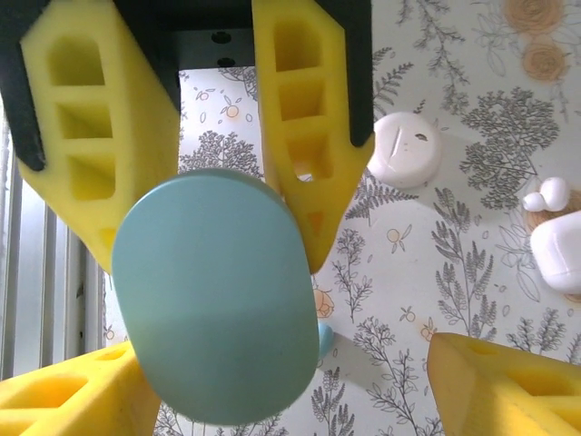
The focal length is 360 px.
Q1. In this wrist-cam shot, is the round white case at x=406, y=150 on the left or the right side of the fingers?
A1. right

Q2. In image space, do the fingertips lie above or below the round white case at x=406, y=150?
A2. below

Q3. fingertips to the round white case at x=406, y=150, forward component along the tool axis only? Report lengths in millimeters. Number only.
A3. 146

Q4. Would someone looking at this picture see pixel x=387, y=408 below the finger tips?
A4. yes

